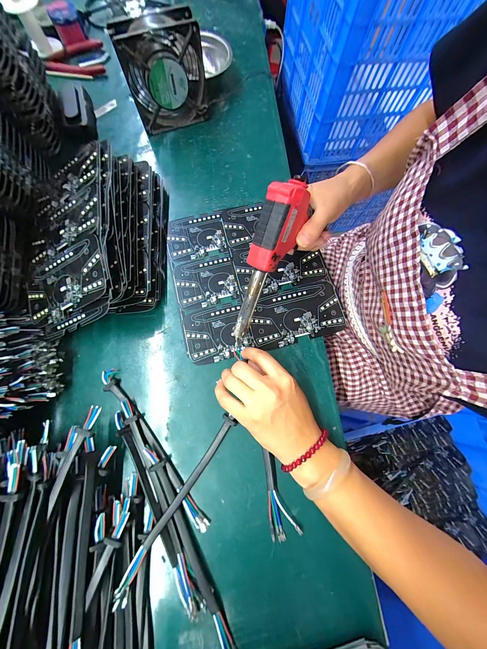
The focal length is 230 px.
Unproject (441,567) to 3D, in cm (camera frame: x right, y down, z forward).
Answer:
(17.6, 21.6, 20.3)

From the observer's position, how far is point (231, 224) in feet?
1.182

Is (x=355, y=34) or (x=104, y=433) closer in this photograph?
(x=104, y=433)

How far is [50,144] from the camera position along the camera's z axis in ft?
1.247

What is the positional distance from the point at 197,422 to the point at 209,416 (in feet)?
0.052

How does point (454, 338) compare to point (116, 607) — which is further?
point (116, 607)

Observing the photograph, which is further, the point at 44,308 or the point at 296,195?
the point at 44,308

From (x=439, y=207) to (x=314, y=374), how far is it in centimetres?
21.6

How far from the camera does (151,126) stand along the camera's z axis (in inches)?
15.71

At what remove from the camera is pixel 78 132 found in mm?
399

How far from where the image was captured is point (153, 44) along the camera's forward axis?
0.320 meters

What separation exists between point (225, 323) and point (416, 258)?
0.738 ft

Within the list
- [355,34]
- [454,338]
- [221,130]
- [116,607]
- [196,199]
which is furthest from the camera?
[355,34]

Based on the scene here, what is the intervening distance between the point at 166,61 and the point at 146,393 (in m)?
0.473

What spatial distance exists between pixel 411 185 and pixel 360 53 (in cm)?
59.4

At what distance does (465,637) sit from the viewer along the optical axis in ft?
0.609

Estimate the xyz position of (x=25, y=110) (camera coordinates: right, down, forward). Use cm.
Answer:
(-32.3, -31.7, 33.7)

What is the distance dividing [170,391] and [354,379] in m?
0.298

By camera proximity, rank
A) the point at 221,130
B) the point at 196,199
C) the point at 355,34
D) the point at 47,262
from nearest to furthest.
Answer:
the point at 47,262 < the point at 196,199 < the point at 221,130 < the point at 355,34

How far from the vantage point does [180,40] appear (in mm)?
328

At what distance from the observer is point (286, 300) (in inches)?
12.78

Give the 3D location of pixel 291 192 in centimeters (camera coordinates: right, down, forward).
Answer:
(4.4, -12.1, 20.9)

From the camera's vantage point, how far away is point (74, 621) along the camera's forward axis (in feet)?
0.686
